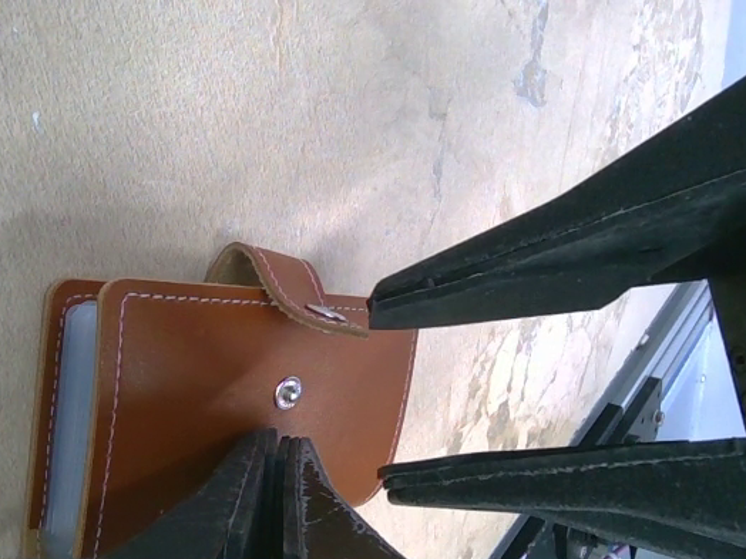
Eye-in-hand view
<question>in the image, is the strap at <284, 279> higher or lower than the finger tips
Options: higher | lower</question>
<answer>higher</answer>
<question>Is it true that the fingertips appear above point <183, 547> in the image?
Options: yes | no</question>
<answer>yes</answer>
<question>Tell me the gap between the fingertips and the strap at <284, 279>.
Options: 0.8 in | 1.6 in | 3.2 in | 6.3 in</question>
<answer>1.6 in</answer>
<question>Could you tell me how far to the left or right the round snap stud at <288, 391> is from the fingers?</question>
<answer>Right by 0.1 in.</answer>
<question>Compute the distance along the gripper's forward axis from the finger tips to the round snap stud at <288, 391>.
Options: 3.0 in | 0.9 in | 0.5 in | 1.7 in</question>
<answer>0.5 in</answer>
